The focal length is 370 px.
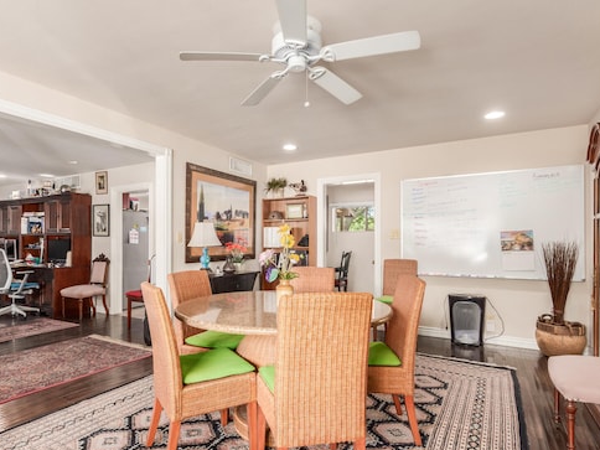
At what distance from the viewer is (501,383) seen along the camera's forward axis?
123 inches

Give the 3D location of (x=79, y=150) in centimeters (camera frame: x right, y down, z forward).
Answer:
(-288, -97, 462)

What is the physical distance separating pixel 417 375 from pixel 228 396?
2.03 meters

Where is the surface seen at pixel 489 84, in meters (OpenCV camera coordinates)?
(1.44, -1.07, 3.00)

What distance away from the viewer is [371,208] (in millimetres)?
7101

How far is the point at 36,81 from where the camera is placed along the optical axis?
106 inches

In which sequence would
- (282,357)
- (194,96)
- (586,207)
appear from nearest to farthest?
(282,357) → (194,96) → (586,207)

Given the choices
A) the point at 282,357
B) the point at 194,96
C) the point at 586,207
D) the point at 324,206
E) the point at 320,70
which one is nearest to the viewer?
the point at 282,357

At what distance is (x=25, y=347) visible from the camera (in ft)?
12.3

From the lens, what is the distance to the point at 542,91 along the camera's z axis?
3.19 metres

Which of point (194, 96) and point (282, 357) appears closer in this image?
point (282, 357)

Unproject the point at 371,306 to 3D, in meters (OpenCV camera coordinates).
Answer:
(0.29, 0.34, 1.57)

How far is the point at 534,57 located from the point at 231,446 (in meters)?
3.09

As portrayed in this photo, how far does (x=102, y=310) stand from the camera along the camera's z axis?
19.0ft

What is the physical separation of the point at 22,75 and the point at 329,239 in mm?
5444

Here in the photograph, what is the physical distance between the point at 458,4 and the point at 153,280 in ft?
15.8

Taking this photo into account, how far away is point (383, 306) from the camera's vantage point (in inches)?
96.3

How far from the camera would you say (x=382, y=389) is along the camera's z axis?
6.98 feet

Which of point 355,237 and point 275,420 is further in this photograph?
point 355,237

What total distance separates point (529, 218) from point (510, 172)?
1.82 feet

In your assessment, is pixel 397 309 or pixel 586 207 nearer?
pixel 397 309

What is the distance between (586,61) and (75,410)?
4.21 metres

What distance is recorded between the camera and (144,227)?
6.20 metres
